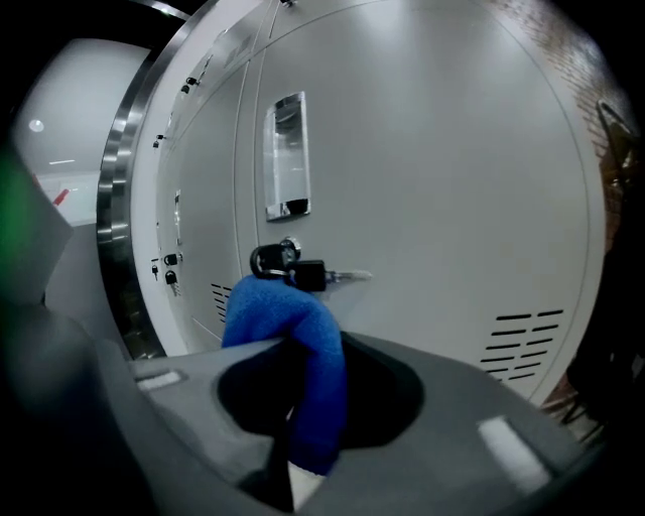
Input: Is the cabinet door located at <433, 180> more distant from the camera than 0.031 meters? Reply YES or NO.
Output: YES
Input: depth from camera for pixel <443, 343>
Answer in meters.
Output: That's 0.074 meters.
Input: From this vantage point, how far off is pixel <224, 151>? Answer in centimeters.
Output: It's about 13.7 centimeters away.
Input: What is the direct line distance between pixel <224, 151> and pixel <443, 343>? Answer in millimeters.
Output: approx 269 millimeters
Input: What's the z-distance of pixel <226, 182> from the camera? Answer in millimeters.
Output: It's about 140 millimeters away.
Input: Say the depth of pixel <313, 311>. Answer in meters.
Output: Maybe 0.083 meters.
